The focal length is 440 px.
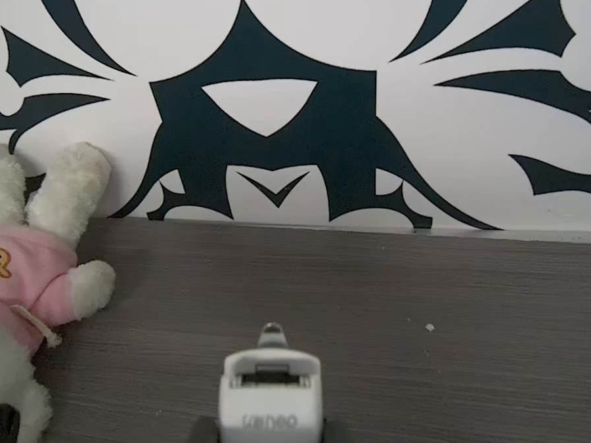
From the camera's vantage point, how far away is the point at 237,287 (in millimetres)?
482

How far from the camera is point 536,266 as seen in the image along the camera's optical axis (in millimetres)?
456

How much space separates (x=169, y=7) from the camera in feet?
1.261

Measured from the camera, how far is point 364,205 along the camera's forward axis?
0.511 m

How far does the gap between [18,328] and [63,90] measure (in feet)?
0.758

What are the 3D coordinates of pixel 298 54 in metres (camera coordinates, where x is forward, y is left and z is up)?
(0.398, -0.002, 0.144)

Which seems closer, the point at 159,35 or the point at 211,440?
the point at 211,440

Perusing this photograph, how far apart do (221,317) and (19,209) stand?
0.857 feet

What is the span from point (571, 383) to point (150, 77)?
0.463 m

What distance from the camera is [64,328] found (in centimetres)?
47.6

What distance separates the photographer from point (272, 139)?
46.8 cm

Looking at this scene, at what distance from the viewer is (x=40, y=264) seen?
441 mm

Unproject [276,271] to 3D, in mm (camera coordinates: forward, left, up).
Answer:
(489, 23, -50)

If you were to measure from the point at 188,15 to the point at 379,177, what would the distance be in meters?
0.247

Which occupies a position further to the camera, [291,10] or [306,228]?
[306,228]

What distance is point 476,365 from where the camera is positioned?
0.402m

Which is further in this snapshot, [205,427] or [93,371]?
[93,371]

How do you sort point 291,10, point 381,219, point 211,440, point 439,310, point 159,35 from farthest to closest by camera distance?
point 381,219 > point 439,310 > point 159,35 > point 291,10 > point 211,440

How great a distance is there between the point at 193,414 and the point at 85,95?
0.324 metres

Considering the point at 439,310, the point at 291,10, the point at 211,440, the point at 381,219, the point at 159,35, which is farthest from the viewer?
the point at 381,219

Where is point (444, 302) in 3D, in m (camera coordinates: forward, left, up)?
(0.442, -0.145, -0.073)

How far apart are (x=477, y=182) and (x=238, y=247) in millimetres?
270

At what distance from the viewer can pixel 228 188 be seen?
526mm
